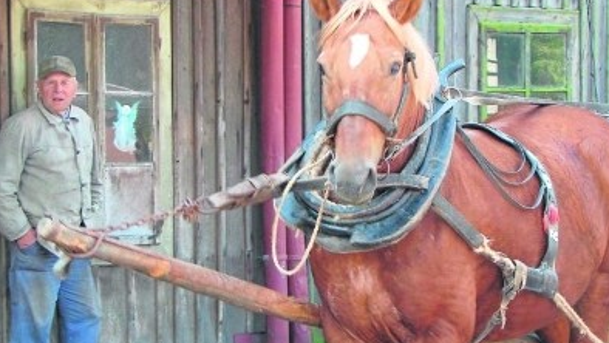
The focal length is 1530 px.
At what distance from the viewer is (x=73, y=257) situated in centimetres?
507

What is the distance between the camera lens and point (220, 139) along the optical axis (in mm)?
9695

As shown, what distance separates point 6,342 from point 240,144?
80.1 inches

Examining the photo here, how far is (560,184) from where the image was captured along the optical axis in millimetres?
6384

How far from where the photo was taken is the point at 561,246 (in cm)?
623

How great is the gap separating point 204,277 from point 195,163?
427 cm

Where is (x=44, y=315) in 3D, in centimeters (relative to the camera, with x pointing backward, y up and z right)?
(-852, -80, -145)

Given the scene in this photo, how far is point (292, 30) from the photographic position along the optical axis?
385 inches

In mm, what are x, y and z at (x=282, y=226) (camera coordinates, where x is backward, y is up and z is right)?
(-9539, -343, -140)

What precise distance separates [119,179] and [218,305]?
107 cm

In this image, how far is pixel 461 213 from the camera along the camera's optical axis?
17.8 ft

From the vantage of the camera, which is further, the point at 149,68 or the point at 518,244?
the point at 149,68

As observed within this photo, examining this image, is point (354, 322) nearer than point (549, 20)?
Yes

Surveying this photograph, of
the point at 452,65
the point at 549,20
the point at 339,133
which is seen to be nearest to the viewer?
the point at 339,133

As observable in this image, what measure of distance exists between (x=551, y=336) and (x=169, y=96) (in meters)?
3.61

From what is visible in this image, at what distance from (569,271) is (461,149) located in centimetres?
95

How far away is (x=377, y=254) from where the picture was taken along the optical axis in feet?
17.3

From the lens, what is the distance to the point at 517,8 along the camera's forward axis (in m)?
11.5

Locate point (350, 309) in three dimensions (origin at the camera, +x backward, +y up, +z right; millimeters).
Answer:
(-5350, -486, 160)

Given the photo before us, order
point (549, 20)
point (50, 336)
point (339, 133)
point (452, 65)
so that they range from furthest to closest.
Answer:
point (549, 20)
point (50, 336)
point (452, 65)
point (339, 133)

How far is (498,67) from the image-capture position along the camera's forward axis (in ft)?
37.7

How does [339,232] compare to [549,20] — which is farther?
[549,20]

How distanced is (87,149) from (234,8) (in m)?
1.59
